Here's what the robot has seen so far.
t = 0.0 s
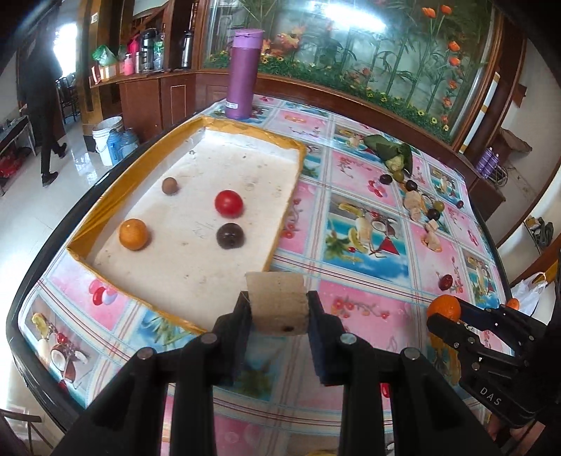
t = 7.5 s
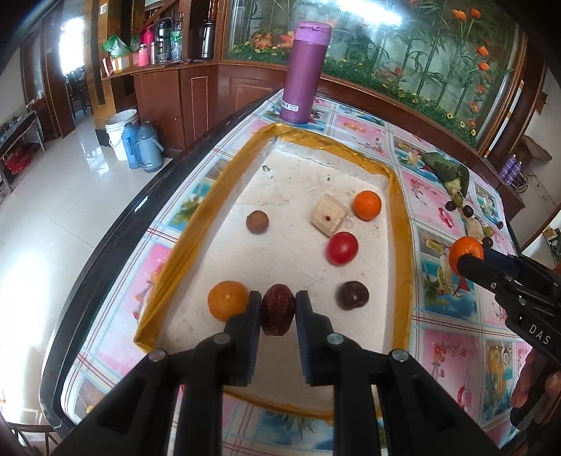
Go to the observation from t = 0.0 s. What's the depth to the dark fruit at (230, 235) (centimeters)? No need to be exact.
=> 20 centimetres, roughly.
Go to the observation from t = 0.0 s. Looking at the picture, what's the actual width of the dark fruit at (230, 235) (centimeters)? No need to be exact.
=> 3 centimetres or so.
